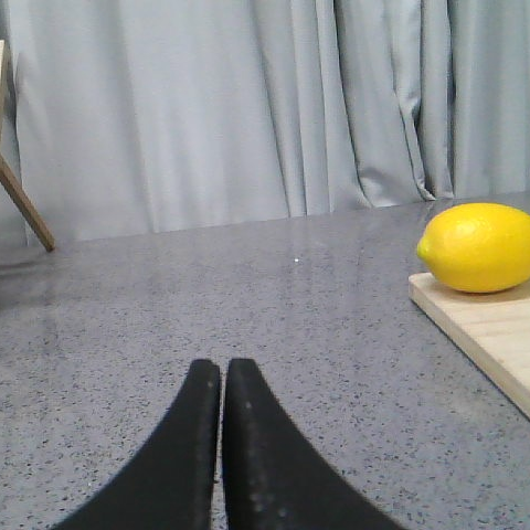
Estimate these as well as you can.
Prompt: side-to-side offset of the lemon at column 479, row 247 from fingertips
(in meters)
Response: Right: 0.176 meters

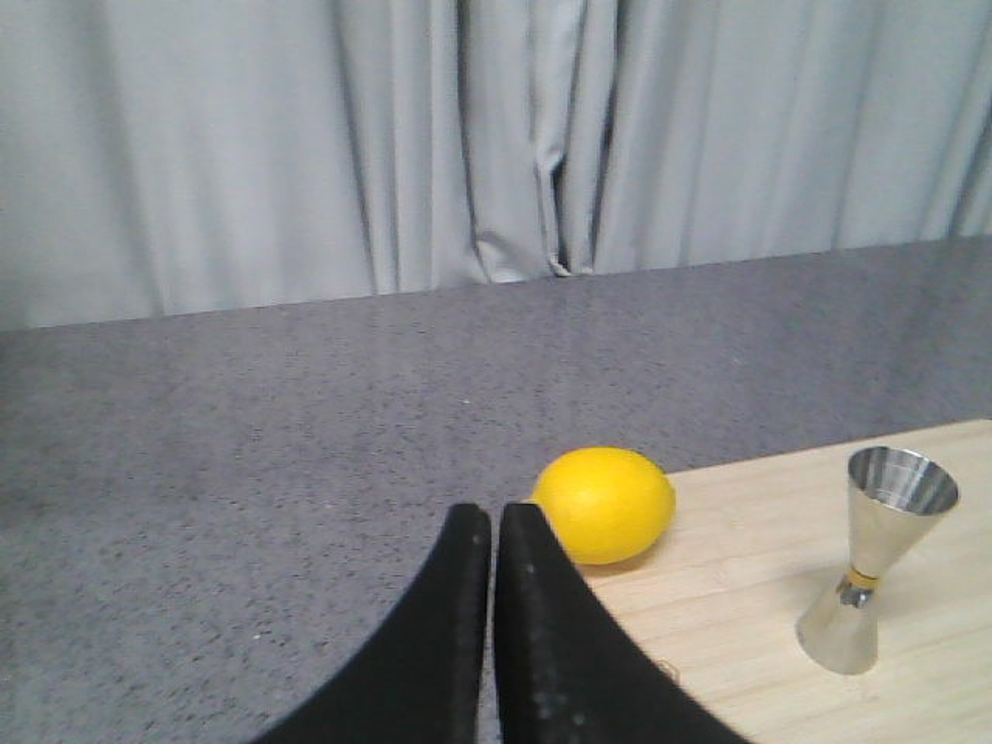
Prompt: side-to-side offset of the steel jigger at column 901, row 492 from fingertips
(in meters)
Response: Right: 0.193 meters

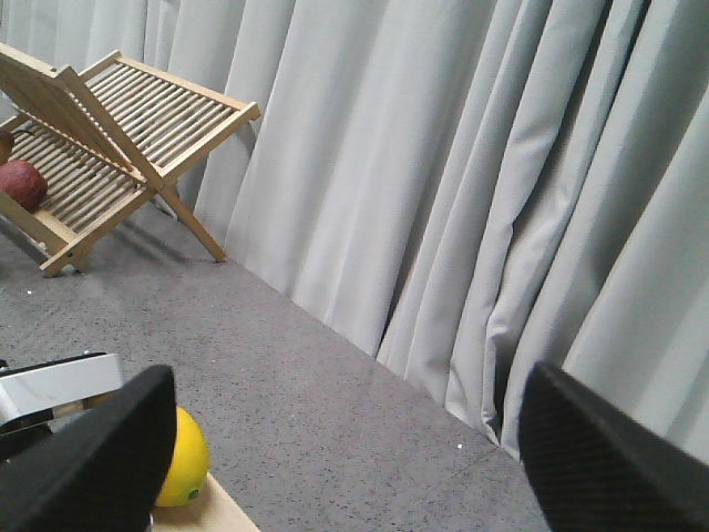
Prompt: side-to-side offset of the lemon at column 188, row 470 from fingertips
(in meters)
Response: Left: 0.117 meters

